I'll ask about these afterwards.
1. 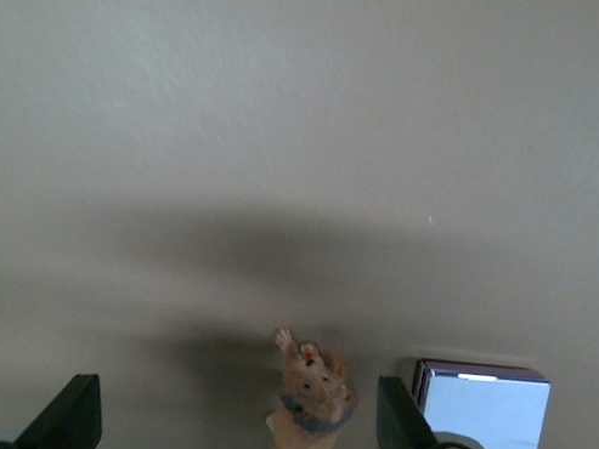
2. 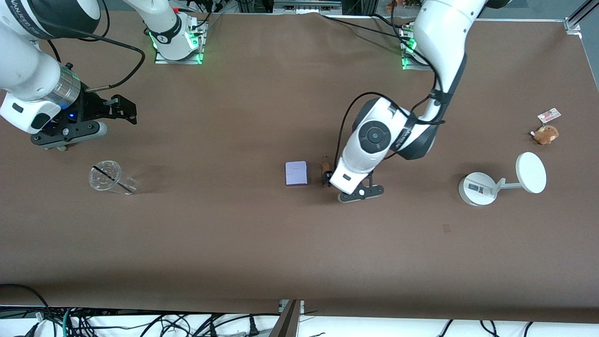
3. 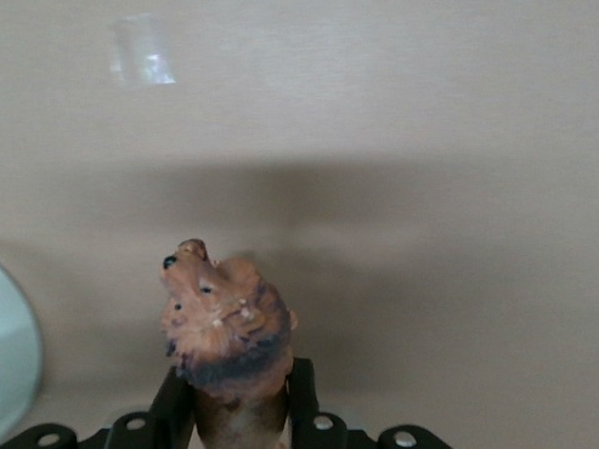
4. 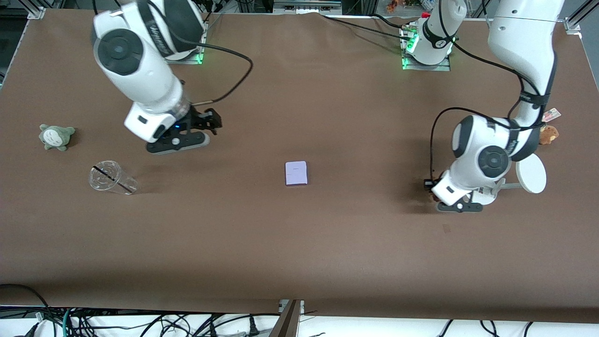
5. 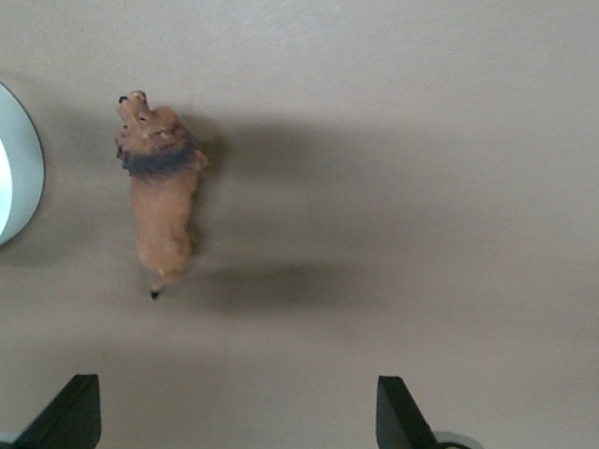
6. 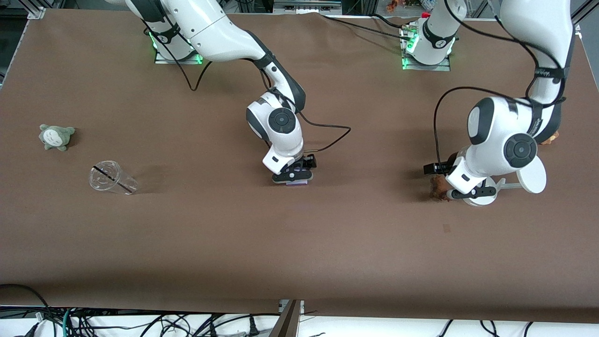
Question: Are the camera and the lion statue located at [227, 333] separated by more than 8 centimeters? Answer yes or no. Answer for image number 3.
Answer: Yes.

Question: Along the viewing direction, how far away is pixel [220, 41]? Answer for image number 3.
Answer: 19.3 centimeters.

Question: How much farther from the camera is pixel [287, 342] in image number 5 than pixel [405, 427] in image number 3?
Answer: 19.4 centimeters.

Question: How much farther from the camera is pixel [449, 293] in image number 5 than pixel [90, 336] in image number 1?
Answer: 5.5 centimeters.

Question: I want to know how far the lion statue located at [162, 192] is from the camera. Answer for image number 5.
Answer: 21.1 centimeters.

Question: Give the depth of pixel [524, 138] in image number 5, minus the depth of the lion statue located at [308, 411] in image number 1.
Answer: 7.2 centimeters.

